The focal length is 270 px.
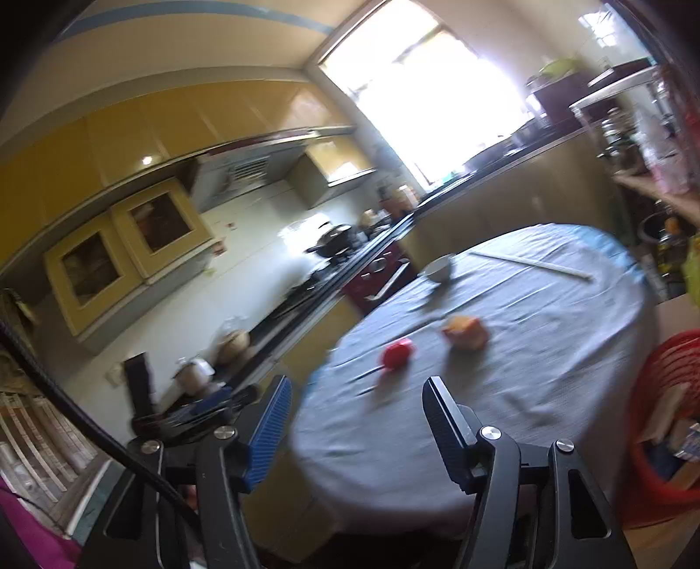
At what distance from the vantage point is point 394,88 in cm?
174.1

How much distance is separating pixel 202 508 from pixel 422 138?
2.511m

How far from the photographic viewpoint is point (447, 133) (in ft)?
5.915

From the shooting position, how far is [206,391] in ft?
3.002

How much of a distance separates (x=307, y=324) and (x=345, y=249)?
0.747 metres

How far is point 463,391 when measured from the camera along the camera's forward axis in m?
0.367

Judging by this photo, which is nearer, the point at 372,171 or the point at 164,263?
the point at 164,263

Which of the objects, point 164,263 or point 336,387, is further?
point 164,263

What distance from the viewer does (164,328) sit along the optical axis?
1085 mm

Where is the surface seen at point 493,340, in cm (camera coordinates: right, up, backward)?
(23.9, -5.5, -41.4)

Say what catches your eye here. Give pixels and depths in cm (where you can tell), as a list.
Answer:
- basket (665, 419)
- carton (467, 331): 41.4 cm
- red wrapper (397, 354): 54.2 cm

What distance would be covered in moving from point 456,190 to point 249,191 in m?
1.373

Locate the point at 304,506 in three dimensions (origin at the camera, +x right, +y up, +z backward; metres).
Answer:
(-0.170, -0.684, -0.736)

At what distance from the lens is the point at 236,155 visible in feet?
3.556

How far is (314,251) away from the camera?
4.742 feet

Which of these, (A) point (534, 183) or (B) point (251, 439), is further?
(A) point (534, 183)

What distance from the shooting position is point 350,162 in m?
1.968

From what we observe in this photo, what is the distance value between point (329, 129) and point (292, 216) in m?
0.787
